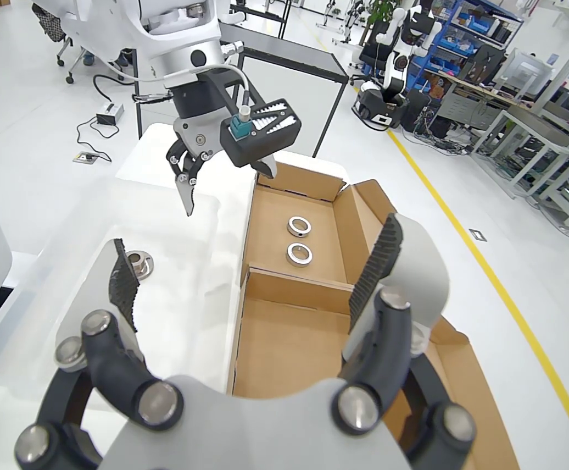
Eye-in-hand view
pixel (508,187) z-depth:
325.2 centimeters.
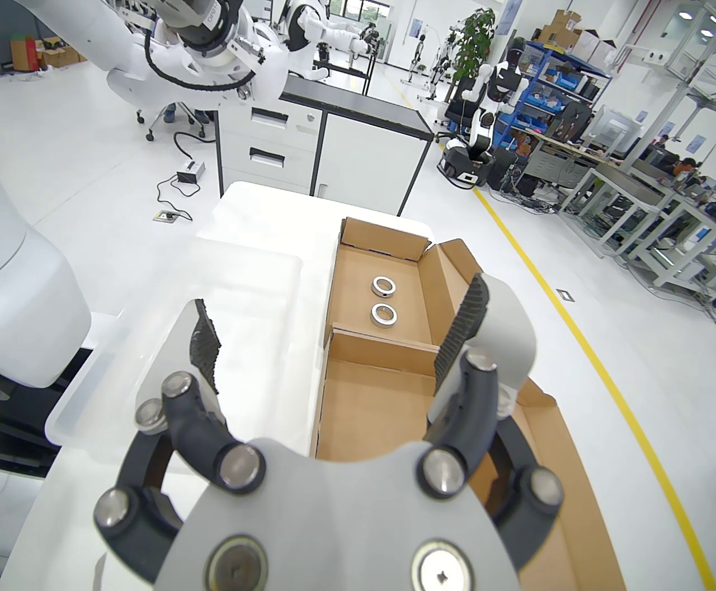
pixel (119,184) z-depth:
193.1 centimeters.
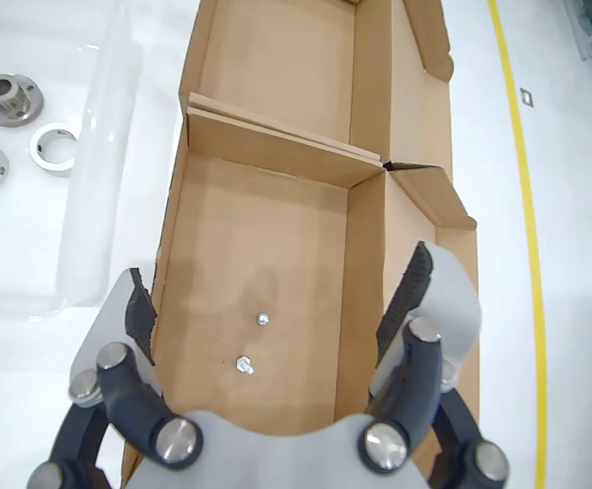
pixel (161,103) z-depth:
30.4 centimeters.
